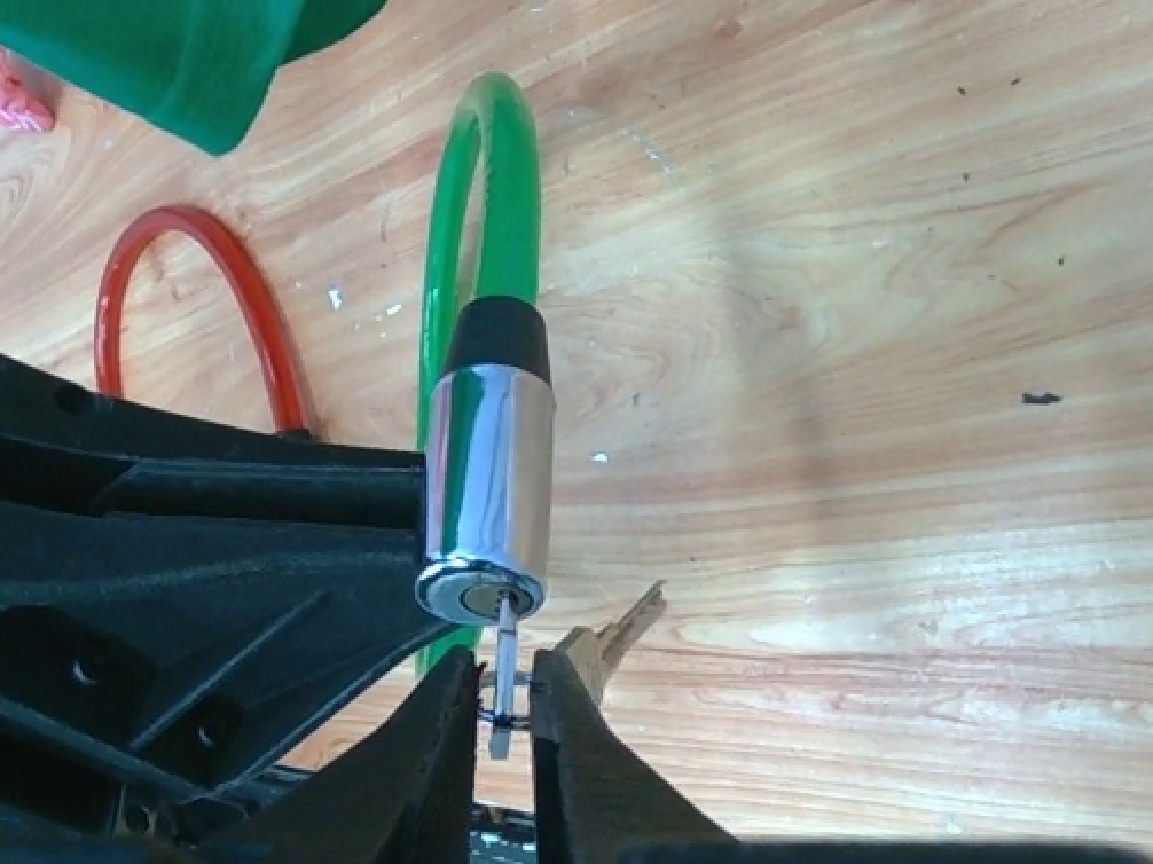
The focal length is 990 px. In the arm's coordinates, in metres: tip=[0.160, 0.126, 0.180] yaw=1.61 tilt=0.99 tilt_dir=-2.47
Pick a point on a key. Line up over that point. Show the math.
Key: at (505, 638)
Where the gripper would land: (939, 556)
Gap right in the picture ≈ -0.007 m
Gap up in the picture ≈ 0.003 m
Picture right, in the arm's axes = (cos(yaw), sin(yaw)) = (cos(1.61), sin(1.61)) = (-0.039, 0.999)
Picture up, in the arm's axes = (-sin(yaw), cos(yaw)) = (-0.999, -0.039)
Move = gap right × picture right + gap up × picture up = -0.007 × (-0.039, 0.999) + 0.003 × (-0.999, -0.039) = (-0.003, -0.007) m
New position = tip + move = (0.160, 0.126) + (-0.003, -0.007) = (0.157, 0.119) m
Length of the move = √((-0.003)² + (-0.007)²) = 0.008 m
Lined up to begin with (within 0.02 m)? 0.008 < 0.02, so yes
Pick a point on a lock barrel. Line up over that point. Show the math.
Lock barrel: at (484, 493)
Where the gripper would land: (939, 556)
Gap right in the picture ≈ -0.010 m
Gap up in the picture ≈ 0.026 m
Picture right, in the arm's axes = (cos(yaw), sin(yaw)) = (cos(1.61), sin(1.61)) = (-0.039, 0.999)
Picture up, in the arm's axes = (-sin(yaw), cos(yaw)) = (-0.999, -0.039)
Move = gap right × picture right + gap up × picture up = -0.010 × (-0.039, 0.999) + 0.026 × (-0.999, -0.039) = (-0.026, -0.011) m
New position = tip + move = (0.160, 0.126) + (-0.026, -0.011) = (0.134, 0.115) m
Length of the move = √((-0.026)² + (-0.011)²) = 0.028 m
Lined up to begin with (within 0.02 m)? 0.028 ≥ 0.02, so no
